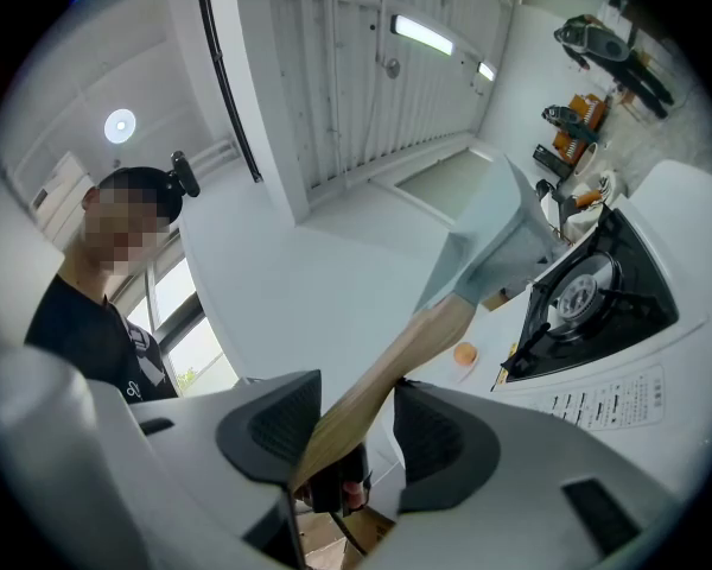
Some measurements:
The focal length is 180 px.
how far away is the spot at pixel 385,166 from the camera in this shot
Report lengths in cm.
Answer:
Approximately 218.0 cm.
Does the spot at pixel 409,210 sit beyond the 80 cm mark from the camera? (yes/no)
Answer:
Yes.
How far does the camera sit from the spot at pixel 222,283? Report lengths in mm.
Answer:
Approximately 1405 mm.
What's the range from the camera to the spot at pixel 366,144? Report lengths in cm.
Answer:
Approximately 192.7 cm.
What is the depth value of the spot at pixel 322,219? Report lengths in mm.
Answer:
Approximately 1762 mm.
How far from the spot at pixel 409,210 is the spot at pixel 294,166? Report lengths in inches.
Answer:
Approximately 48.9 in.
